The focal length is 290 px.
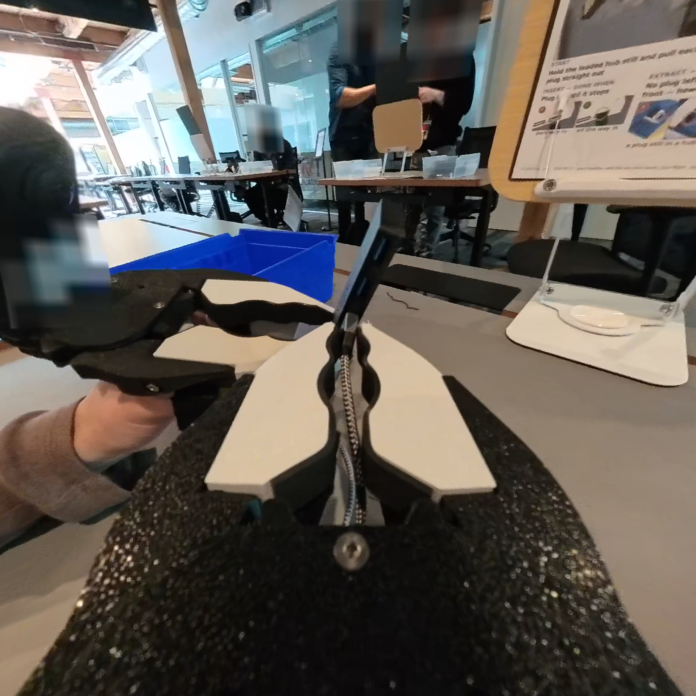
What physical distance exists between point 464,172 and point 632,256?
0.913m

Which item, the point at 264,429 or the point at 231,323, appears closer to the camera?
the point at 264,429

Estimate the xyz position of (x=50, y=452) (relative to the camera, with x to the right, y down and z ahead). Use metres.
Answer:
(-0.178, 0.063, 0.175)

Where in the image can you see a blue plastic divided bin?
[278,259]

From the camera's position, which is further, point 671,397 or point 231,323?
point 671,397

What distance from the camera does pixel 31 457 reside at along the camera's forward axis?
0.571 ft

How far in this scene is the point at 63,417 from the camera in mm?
180

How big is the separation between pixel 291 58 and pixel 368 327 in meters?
6.154

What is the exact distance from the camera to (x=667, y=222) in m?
0.892

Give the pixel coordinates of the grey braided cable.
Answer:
[350,414]

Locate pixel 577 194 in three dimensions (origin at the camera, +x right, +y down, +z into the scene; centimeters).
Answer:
(24.7, -16.5, 31.5)

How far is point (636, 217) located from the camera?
1.232 metres

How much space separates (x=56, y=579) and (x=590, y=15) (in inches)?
25.42

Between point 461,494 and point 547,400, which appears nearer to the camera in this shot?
point 461,494

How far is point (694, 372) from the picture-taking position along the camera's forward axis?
0.987 ft

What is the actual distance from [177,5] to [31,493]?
6.573m

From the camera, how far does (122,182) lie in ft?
15.676

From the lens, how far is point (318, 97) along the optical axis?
4411 mm

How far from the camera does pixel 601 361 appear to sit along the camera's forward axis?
31.9cm
